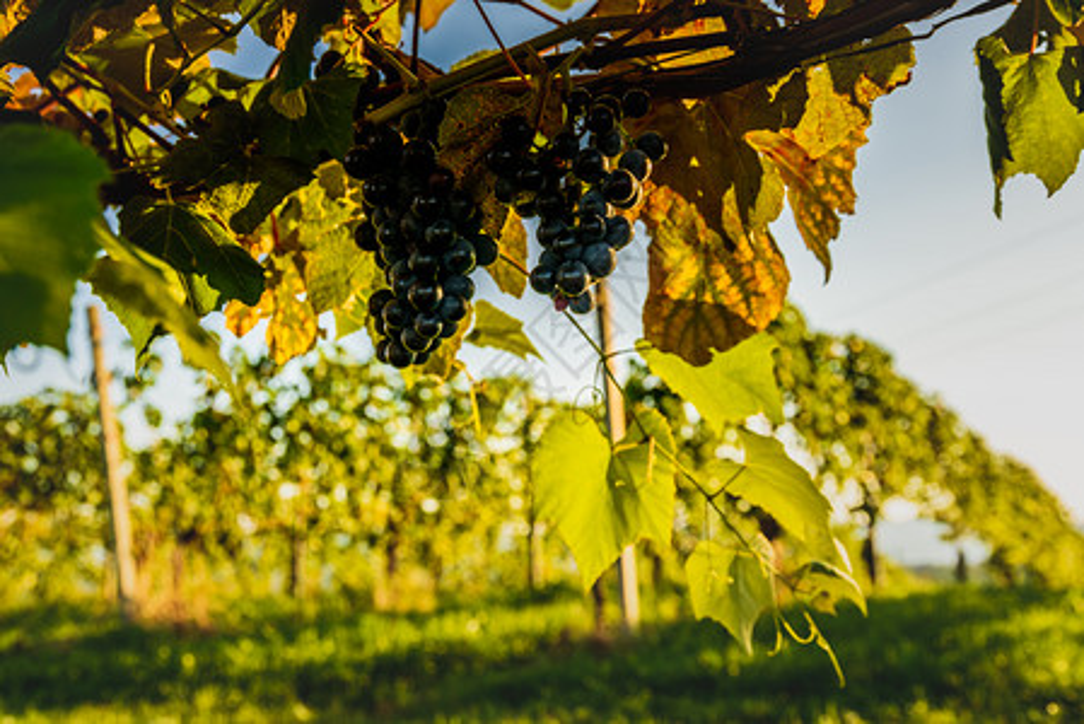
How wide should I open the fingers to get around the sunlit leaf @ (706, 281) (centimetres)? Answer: 10.4
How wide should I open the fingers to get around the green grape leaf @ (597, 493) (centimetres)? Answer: 9.5
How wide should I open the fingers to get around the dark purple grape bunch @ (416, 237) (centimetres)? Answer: 7.8
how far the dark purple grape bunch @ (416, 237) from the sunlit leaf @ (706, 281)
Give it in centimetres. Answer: 18.1
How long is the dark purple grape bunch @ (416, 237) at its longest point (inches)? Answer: 5.6
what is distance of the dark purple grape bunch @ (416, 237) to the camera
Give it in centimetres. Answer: 69.5
